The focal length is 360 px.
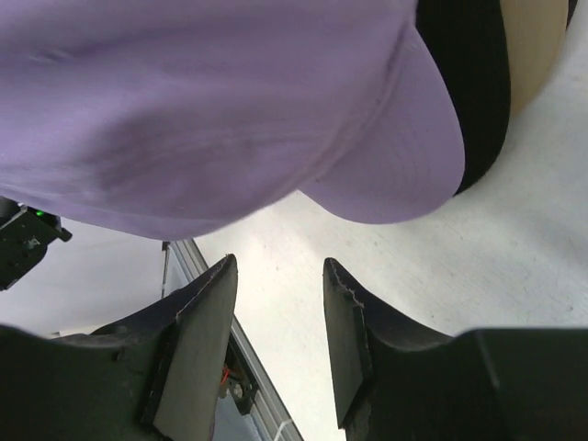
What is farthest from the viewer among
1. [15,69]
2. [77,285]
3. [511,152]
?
[77,285]

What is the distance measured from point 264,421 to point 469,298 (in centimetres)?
34.9

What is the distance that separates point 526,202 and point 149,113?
19.6 centimetres

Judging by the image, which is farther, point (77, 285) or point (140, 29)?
point (77, 285)

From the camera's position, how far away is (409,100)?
0.432 feet

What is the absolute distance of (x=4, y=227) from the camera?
0.966 ft

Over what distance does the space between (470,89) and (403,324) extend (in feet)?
0.382

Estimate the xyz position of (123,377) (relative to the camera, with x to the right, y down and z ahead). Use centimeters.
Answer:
(-2.5, 2.2, 5.2)

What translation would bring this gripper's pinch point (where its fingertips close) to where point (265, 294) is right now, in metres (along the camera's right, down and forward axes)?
(-0.028, 0.067, 0.292)

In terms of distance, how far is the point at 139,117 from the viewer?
87 mm

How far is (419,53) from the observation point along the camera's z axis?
0.380ft

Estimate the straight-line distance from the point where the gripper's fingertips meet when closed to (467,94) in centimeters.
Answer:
10.7

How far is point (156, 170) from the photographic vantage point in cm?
9.9

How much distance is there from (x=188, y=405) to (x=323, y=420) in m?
0.318

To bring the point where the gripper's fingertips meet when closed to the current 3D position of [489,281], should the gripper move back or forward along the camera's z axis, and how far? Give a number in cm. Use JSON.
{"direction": "forward", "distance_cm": 6.6}

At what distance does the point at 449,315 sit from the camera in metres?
0.238

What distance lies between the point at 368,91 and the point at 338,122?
14 mm

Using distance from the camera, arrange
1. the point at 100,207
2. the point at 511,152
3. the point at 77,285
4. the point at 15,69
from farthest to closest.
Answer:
1. the point at 77,285
2. the point at 511,152
3. the point at 100,207
4. the point at 15,69

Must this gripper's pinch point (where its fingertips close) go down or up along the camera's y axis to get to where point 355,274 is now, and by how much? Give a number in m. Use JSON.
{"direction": "down", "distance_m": 0.025}

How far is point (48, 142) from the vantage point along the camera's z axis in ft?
0.271

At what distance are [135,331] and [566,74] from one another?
221 mm

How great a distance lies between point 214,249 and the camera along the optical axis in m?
0.572

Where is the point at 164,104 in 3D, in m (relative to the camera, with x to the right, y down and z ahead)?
(-0.032, -0.030, 0.088)

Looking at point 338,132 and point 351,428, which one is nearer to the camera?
point 351,428

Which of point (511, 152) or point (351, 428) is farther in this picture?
point (511, 152)

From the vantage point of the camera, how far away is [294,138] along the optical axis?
0.371 feet

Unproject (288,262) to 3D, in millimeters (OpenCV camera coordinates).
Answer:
(-6, 40, 395)
